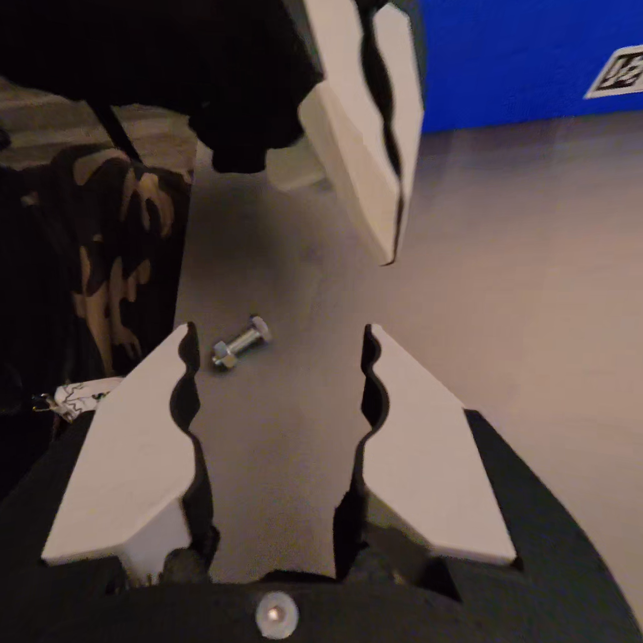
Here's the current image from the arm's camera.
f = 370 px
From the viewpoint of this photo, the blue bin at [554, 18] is 22 cm away.
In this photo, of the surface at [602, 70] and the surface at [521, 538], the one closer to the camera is the surface at [521, 538].
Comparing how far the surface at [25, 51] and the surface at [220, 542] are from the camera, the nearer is the surface at [220, 542].
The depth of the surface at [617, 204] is 26 cm.
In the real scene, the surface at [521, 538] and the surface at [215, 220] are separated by 25 cm, point to point.
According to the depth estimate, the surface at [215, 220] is 27 cm from the camera.
